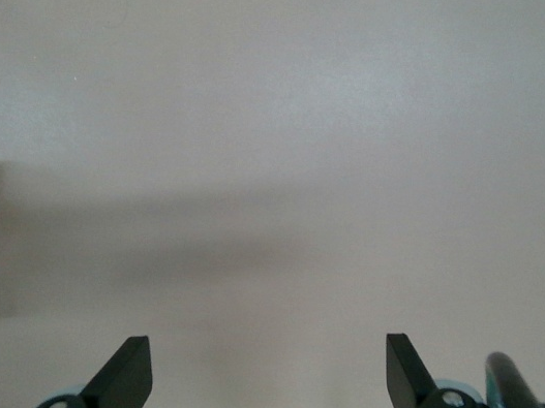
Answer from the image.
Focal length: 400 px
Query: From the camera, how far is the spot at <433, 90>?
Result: About 57.3 cm.
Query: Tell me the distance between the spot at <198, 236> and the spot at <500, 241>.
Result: About 47.2 cm.
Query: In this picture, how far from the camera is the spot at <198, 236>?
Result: About 63.4 cm.
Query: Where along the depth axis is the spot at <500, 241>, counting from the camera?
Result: About 60.5 cm.
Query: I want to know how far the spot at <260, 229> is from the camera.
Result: About 62.6 cm.
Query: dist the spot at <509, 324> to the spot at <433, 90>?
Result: About 39.6 cm.
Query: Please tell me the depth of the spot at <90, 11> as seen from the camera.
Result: About 58.7 cm.
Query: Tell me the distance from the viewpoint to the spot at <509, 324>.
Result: About 62.6 cm.
